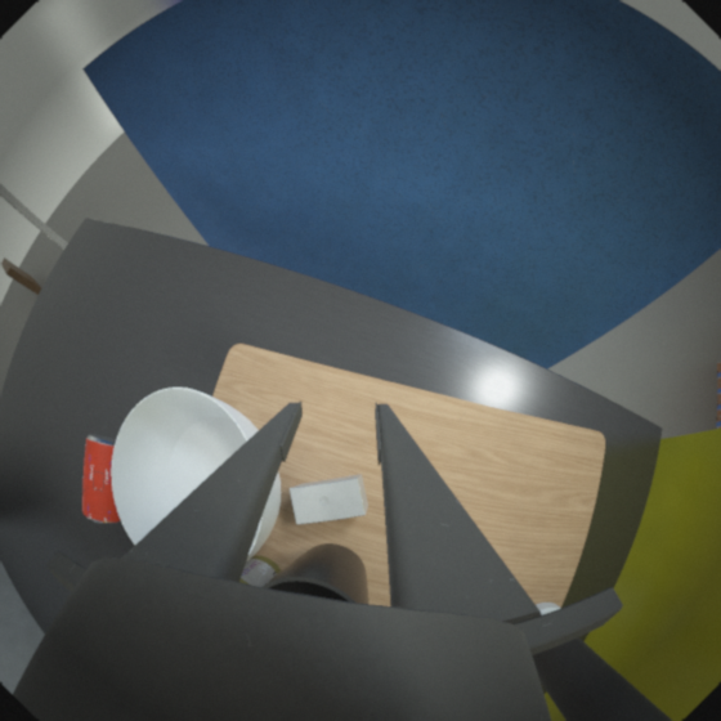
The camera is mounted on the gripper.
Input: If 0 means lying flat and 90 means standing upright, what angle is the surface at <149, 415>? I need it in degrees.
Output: 86
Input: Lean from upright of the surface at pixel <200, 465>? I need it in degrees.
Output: 90
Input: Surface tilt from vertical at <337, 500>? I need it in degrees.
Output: 90
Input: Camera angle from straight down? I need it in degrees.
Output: 18
